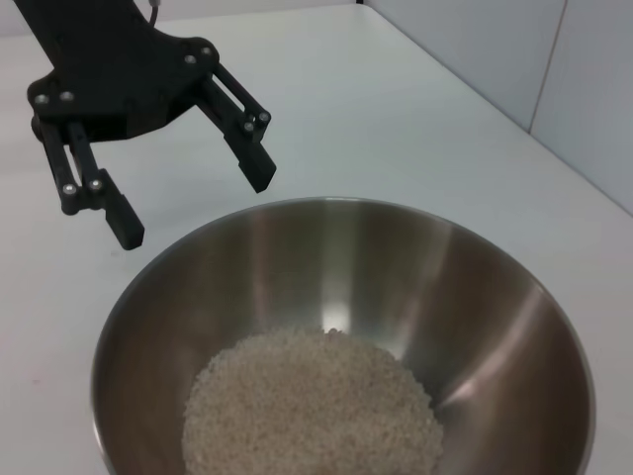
**Question:** Is pixel x=161, y=101 less than 18cm out from the lens?
(A) Yes
(B) No
**Answer:** B

**Question:** What distance is pixel x=166, y=192 from the camera at?
(A) 50.7cm
(B) 83.8cm
**Answer:** A

**Question:** Identify whichever of pixel x=232, y=33 and pixel x=286, y=317 lies farther from the camera.
(A) pixel x=286, y=317
(B) pixel x=232, y=33
**Answer:** B

**Question:** Would you say pixel x=79, y=376 sits under 21cm away from the camera?
(A) No
(B) Yes
**Answer:** A

